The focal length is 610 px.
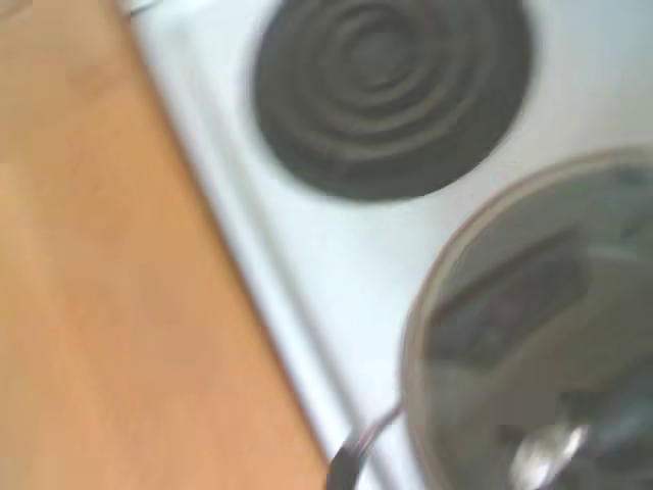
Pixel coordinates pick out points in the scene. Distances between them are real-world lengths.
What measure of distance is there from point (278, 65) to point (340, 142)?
78mm

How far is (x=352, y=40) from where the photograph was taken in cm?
44.5

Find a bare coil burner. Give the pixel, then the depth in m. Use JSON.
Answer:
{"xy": [392, 92], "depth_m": 0.430}

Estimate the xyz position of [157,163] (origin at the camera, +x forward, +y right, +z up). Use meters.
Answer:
(0.443, -0.128, 0.061)

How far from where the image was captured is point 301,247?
41.5 cm

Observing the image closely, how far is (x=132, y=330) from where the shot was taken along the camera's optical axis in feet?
1.357

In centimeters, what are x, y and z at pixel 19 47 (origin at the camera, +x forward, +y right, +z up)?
(48.8, -25.0, 15.9)

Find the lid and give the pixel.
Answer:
[541, 338]

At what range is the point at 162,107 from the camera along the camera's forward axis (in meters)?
0.456

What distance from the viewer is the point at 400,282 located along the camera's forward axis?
39.9 cm

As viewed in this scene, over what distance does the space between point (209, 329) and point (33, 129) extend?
21.5 centimetres

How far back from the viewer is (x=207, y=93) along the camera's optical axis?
45.4 centimetres

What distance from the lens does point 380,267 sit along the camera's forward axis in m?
0.403

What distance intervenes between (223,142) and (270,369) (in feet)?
0.546

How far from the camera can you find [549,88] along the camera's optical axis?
1.361 ft

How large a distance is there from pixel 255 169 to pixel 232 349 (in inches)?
5.00
